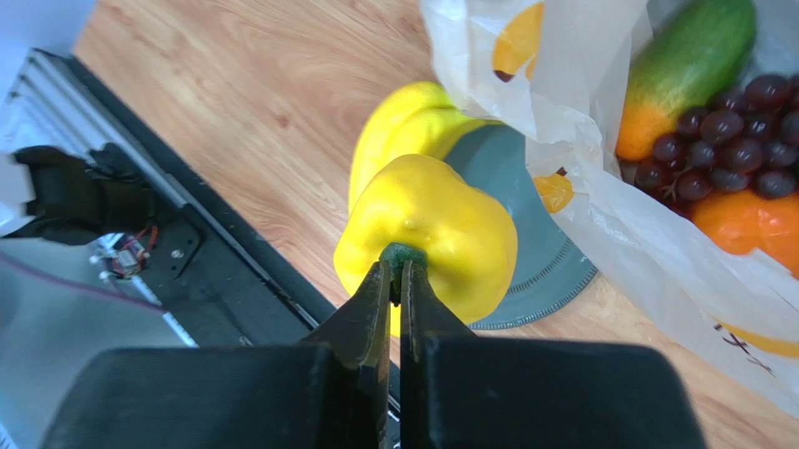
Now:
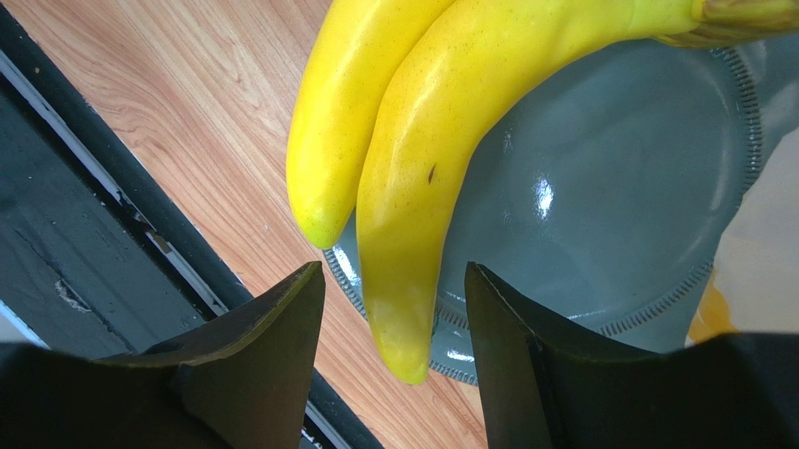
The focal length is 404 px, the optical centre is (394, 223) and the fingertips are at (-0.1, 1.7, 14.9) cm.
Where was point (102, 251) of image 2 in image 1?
[264, 312]
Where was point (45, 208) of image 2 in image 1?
[236, 295]
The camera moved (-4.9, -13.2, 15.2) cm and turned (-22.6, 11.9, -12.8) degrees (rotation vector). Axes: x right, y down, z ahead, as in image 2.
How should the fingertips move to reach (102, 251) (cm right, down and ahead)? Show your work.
In image 1: (264, 312)
Lens distortion: small
Corrected for the turn = (264, 312) rotated by (22.6, -11.9, 12.8) degrees = (162, 107)
Parallax in y = 107 - 251 = -144 px
Pixels from centre = 107 - 223 = -116 px
Depth = (focal length · move down - pixels from centre · move ahead) / parallax = (404 · (-13.2) - (-116) · 15.2) / (-144) = (-5332.8 - (-1763.2)) / (-144) = -3569.6 / (-144) = 24.8 cm
Right of the camera ≈ -18.1 cm
Down from the camera ≈ 1.7 cm
From the fingertips = (right, down, depth) - fingertips = (-18.1, 1.7, 24.8) - (-0.1, 1.7, 14.9) = (-18.0, 0.0, 9.9) cm
Would closing now pinch that exact spot? no
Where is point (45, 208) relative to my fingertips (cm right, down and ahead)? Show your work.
In image 1: (236, 295)
Lens distortion: small
Corrected for the turn = (236, 295) rotated by (22.6, -11.9, 12.8) degrees = (128, 80)
Parallax in y = 80 - 208 = -128 px
Pixels from centre = 80 - 223 = -143 px
Depth = (focal length · move down - pixels from centre · move ahead) / parallax = (404 · (-13.2) - (-143) · 15.2) / (-128) = (-5332.8 - (-2173.6)) / (-128) = -3159.2 / (-128) = 24.7 cm
Right of the camera ≈ -21.6 cm
Down from the camera ≈ -0.9 cm
From the fingertips = (right, down, depth) - fingertips = (-21.6, -0.9, 24.7) - (-0.1, 1.7, 14.9) = (-21.5, -2.6, 9.8) cm
Would closing now pinch that exact spot? no
